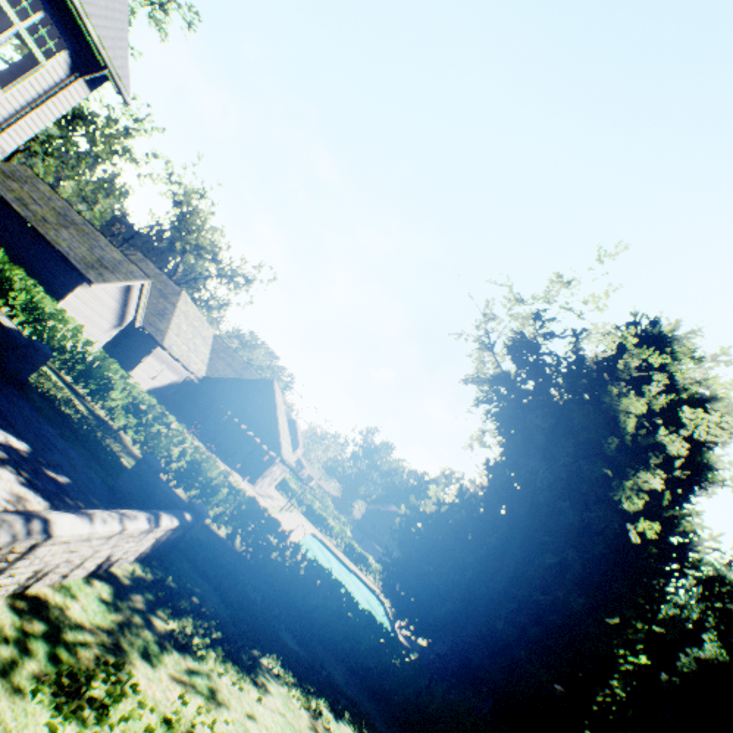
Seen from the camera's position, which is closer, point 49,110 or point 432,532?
point 49,110

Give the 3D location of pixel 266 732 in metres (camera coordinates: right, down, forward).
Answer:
(-1.42, 5.16, 6.67)

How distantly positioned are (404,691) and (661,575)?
1552 centimetres

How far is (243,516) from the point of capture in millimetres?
17398

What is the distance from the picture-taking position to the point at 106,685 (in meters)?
4.82

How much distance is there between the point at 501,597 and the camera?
71.5 feet

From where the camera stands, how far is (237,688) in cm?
697

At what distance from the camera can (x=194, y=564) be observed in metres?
9.96

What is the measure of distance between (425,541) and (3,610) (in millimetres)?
22041

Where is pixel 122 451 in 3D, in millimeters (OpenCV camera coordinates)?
(-8536, 2972, 16236)

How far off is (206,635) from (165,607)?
84 centimetres

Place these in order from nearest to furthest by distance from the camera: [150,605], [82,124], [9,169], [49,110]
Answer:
1. [150,605]
2. [49,110]
3. [9,169]
4. [82,124]

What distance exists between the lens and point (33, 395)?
10.5m

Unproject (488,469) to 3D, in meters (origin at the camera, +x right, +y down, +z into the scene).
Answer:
(6.39, 5.41, 25.05)

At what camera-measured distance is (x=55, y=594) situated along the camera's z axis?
5.34 metres

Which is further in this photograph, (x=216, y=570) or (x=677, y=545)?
(x=677, y=545)

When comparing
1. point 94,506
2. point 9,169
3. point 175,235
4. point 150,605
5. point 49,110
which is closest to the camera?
point 150,605

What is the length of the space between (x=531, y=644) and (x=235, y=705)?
1890 centimetres

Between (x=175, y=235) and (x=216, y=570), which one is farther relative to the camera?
(x=175, y=235)

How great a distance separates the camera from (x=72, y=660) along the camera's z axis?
15.5 feet

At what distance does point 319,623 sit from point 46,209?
84.4ft

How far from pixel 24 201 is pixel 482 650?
105 ft

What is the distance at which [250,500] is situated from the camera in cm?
1785
